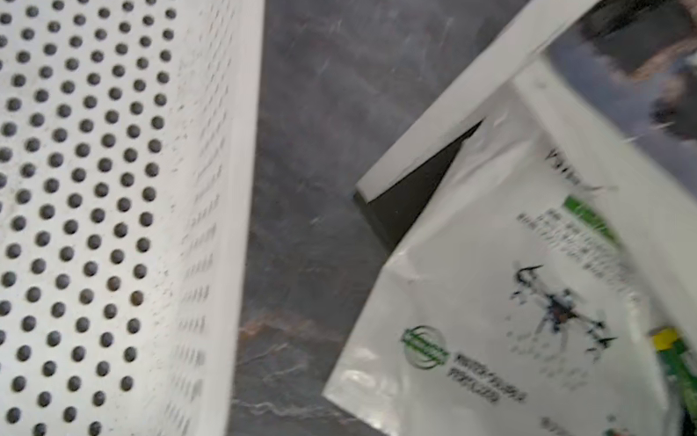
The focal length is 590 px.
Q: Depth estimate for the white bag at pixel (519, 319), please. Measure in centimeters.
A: 31.5
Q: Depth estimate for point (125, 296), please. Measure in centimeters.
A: 29.3
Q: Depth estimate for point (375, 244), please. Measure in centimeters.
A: 33.7
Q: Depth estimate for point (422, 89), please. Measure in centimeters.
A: 36.7
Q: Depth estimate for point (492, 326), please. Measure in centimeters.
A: 30.9
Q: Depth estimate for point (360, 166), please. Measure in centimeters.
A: 34.4
